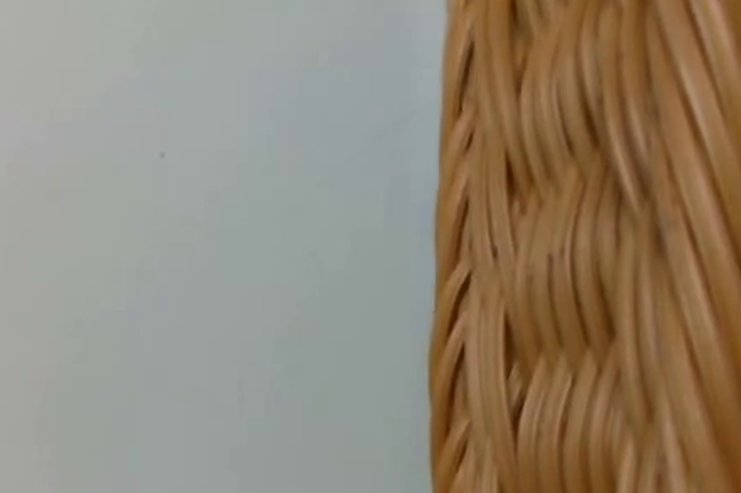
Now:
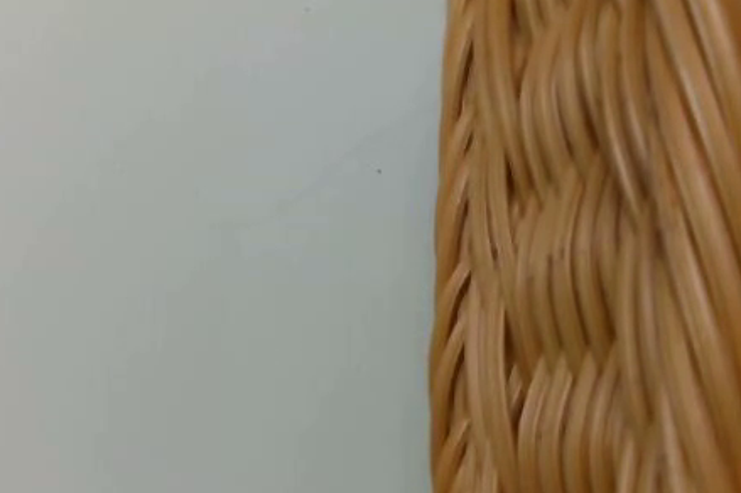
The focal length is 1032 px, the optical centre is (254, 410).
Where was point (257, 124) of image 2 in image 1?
[21, 120]
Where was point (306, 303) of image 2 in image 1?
[84, 300]
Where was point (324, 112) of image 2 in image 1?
[95, 106]
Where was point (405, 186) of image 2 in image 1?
[186, 178]
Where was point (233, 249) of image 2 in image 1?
[1, 248]
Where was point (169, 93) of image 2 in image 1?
out of view
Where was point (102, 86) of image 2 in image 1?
out of view
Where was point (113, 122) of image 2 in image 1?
out of view
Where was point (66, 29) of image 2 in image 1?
out of view
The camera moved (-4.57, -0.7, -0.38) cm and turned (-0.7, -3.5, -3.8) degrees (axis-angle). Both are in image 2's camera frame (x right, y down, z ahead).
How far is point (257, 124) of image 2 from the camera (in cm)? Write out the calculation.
In image 1: (21, 120)
Lens distortion: small
Corrected for the turn = (21, 120) rotated by (0.7, 3.5, 3.8) degrees = (106, 97)
Parallax in x = 106 - 257 = -151 px
Pixels from centre = 106 - 254 = -148 px
Depth = (focal length * move right - pixels from centre * move ahead) / parallax = (1032 * (-4.57) - (-148) * (-0.38)) / (-151) = (-4716.24 - 56.24) / (-151) = -4772.48 / (-151) = 31.6 cm
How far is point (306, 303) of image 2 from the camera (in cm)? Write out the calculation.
In image 1: (84, 300)
Lens distortion: small
Corrected for the turn = (84, 300) rotated by (0.7, 3.5, 3.8) degrees = (156, 279)
Parallax in x = 156 - 306 = -150 px
Pixels from centre = 156 - 254 = -98 px
Depth = (focal length * move right - pixels from centre * move ahead) / parallax = (1032 * (-4.57) - (-98) * (-0.38)) / (-150) = (-4716.24 - 37.24) / (-150) = -4753.48 / (-150) = 31.7 cm
